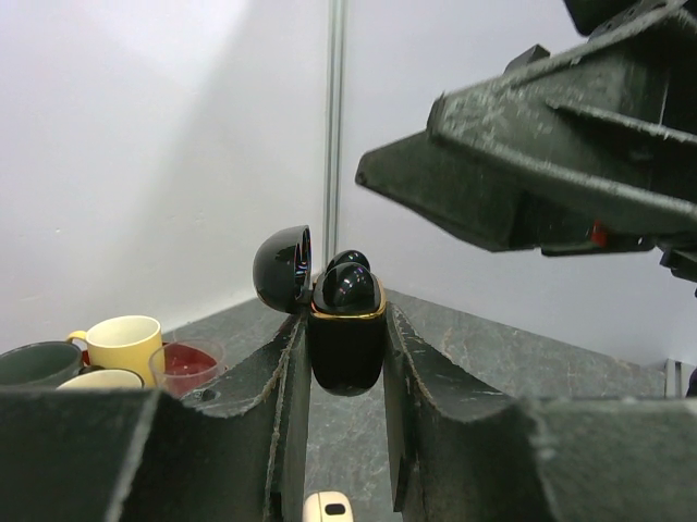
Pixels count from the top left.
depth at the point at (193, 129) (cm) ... 72.0
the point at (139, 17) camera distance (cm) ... 61.2
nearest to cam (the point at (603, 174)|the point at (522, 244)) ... point at (603, 174)
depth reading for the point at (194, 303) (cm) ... 80.1
